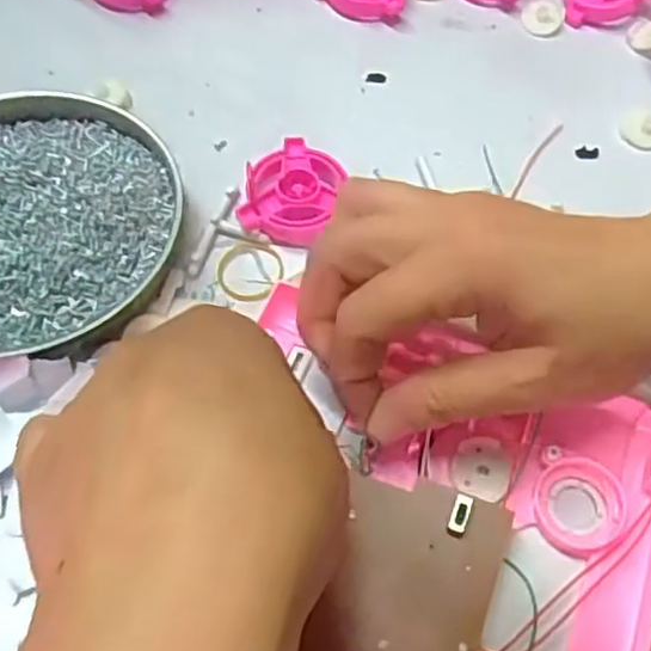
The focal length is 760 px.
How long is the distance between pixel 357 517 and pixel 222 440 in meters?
0.103

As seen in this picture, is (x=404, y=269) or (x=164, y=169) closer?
(x=404, y=269)

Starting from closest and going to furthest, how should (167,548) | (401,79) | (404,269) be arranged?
1. (167,548)
2. (404,269)
3. (401,79)

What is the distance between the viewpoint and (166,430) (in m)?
0.177

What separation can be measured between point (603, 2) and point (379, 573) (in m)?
0.343

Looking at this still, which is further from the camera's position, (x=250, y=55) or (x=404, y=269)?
(x=250, y=55)

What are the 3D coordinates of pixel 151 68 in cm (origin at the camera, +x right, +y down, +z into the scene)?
(-9.3, -13.7, 40.7)

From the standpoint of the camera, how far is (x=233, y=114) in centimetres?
39.6

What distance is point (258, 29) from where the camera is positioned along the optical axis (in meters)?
0.424

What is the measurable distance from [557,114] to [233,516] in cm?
31.3

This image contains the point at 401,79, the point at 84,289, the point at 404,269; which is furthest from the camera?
the point at 401,79

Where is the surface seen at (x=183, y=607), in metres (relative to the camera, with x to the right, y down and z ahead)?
(-0.026, 0.052, 0.148)

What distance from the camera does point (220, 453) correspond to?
0.559ft

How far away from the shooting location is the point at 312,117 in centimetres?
39.5

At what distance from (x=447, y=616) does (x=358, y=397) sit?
74 mm

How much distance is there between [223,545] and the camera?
157mm

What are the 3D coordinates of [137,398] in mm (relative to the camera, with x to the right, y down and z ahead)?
(-44, 17, 188)

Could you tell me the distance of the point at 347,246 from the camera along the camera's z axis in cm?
25.2

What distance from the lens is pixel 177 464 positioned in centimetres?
16.8

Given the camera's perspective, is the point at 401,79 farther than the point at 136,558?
Yes

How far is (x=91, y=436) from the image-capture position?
7.27 inches

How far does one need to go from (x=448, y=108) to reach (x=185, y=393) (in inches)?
10.59

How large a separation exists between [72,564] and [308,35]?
337mm
